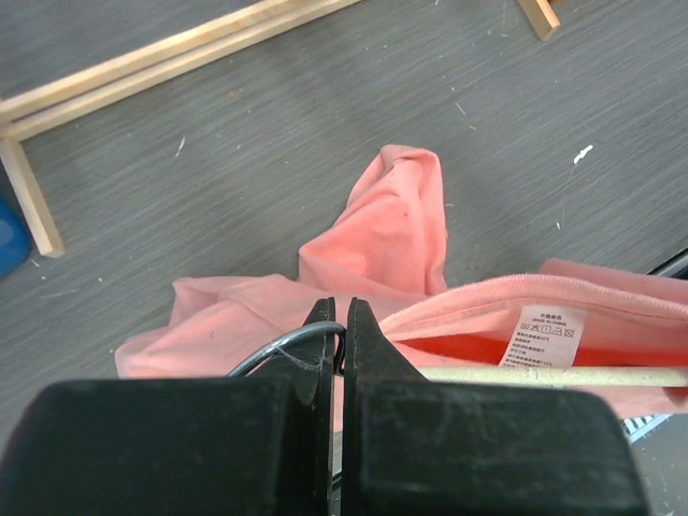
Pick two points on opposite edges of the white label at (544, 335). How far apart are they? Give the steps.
Actual size ≈ 2.5 cm
Edge pixels: (512, 335), (579, 337)
Size in pixels = √((579 - 512)² + (337 - 335)²) = 67 px
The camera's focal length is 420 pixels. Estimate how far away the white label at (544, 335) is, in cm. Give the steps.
Depth = focal length × actual size / size in pixels = 420 × 2.5 / 67 = 15.7 cm
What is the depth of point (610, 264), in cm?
46.4
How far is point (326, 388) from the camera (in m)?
0.078
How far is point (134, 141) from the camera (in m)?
0.446
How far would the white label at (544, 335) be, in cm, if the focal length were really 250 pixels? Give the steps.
Depth = focal length × actual size / size in pixels = 250 × 2.5 / 67 = 9.3 cm
